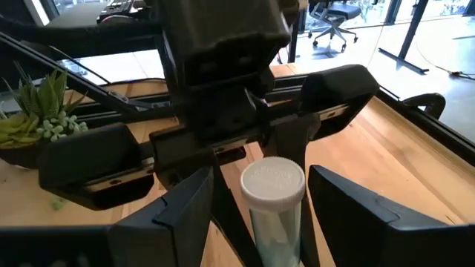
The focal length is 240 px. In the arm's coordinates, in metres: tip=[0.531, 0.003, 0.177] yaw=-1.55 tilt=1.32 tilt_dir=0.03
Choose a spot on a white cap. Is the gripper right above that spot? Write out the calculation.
White cap: at (272, 177)
Spot straight below the gripper: (265, 174)
Error right in the picture ~ 0.002 m
Error up in the picture ~ -0.007 m
Picture right, in the arm's axes = (cos(yaw), sin(yaw)) = (cos(-1.55), sin(-1.55)) = (0.021, -1.000)
Picture up, in the arm's axes = (-sin(yaw), cos(yaw)) = (1.000, 0.021)
Move = error right * picture right + error up * picture up = 0.002 * (0.021, -1.000) + (-0.007) * (1.000, 0.021) = (-0.007, -0.002) m
Goal = tip + move = (0.531, 0.003) + (-0.007, -0.002) = (0.524, 0.001) m
Length of the move = sqrt((-0.007)**2 + (-0.002)**2) = 0.007 m
Lined up (within 0.02 m)? 0.007 < 0.02, so yes
